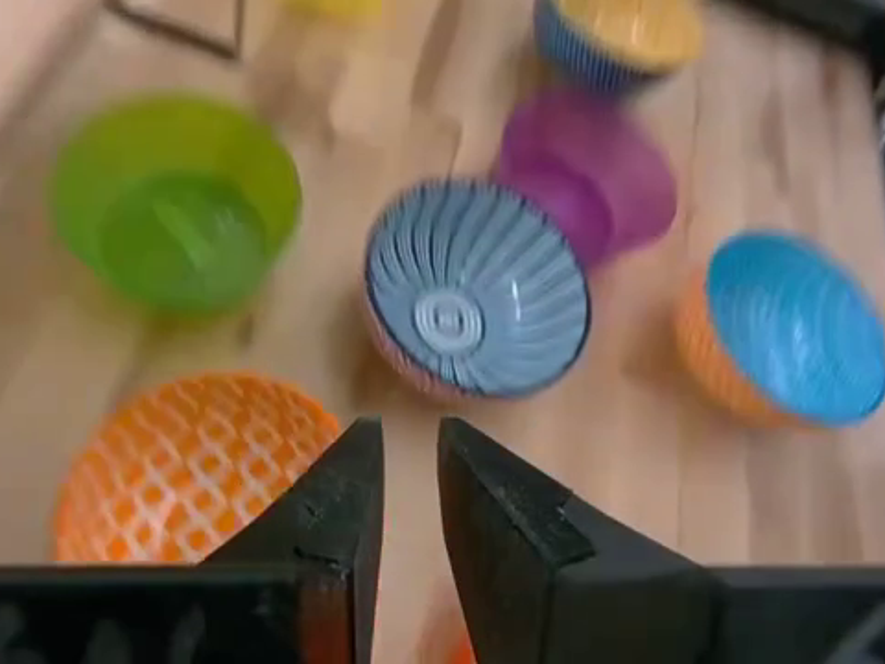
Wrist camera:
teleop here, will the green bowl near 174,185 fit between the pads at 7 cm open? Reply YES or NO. NO
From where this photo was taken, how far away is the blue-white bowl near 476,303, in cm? about 34.4 cm
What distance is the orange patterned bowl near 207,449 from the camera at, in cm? about 25.4 cm
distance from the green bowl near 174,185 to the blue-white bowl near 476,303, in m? about 0.186 m
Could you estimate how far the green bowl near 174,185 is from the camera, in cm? about 34.2 cm
